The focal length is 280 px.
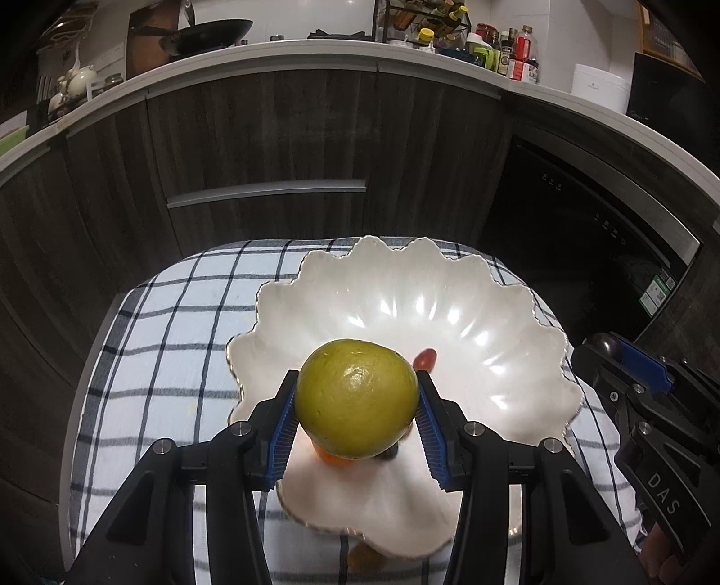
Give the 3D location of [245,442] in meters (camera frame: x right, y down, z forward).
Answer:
(-0.032, 0.038, 0.067)

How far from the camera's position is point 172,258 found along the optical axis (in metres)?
0.752

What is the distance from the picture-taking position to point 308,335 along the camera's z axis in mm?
251

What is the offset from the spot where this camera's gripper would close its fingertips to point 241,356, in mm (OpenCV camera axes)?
(-84, 1, 56)

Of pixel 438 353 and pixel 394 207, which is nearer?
pixel 438 353

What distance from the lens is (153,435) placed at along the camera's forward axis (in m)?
0.176

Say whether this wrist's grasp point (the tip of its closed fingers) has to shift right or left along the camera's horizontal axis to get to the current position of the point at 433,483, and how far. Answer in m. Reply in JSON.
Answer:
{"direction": "right", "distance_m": 0.059}

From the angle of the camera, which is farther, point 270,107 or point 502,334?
point 270,107

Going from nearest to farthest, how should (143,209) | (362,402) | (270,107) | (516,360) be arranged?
(362,402) < (516,360) < (270,107) < (143,209)

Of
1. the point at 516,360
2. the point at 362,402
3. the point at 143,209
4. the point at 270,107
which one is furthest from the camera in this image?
the point at 143,209

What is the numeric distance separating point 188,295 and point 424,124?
671 millimetres

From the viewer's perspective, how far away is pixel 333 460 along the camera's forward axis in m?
0.174

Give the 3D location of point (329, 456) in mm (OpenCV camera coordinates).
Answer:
(-19, 104, 172)

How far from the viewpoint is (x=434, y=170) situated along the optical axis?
0.695 metres

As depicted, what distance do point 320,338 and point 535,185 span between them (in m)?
0.664

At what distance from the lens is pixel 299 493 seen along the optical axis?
0.132 meters

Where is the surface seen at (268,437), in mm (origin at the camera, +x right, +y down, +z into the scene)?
(-26, 38, 71)

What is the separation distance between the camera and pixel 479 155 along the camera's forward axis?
66.2cm

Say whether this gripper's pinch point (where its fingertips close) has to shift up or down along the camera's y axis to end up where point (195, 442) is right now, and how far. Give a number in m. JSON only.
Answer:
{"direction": "down", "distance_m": 0.080}

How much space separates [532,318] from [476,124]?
652 millimetres

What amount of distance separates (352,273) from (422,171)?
22.65 inches

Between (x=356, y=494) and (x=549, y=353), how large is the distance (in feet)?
0.672

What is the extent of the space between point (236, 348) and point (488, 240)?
84.4 centimetres

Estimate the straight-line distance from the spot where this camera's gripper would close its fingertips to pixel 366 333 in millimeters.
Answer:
146

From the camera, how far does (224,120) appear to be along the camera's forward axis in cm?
50.3

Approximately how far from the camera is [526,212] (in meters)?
0.603

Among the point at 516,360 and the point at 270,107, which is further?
the point at 270,107
